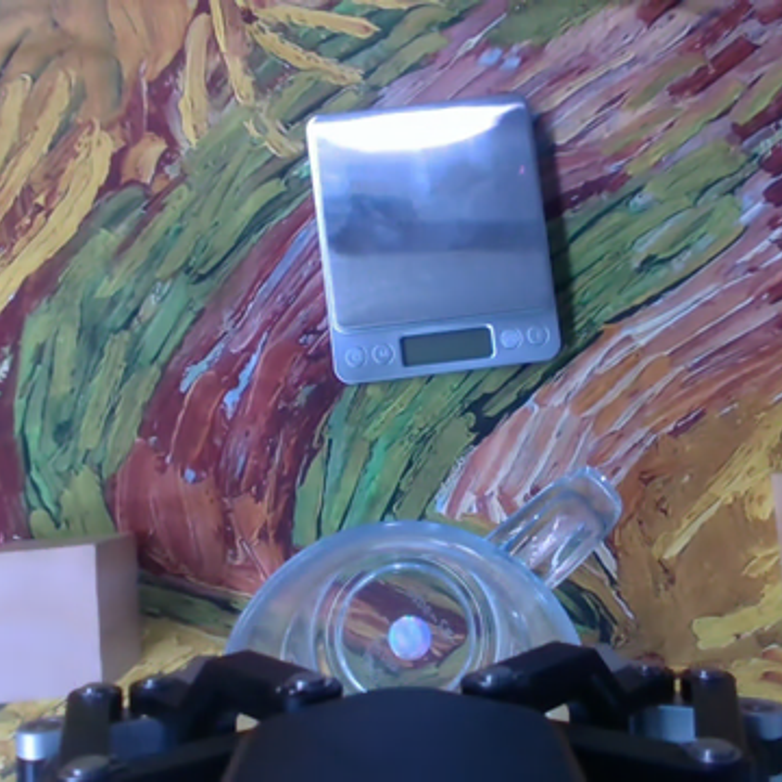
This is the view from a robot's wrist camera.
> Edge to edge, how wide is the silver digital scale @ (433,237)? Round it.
around 4 inches
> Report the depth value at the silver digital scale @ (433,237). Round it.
around 18 inches
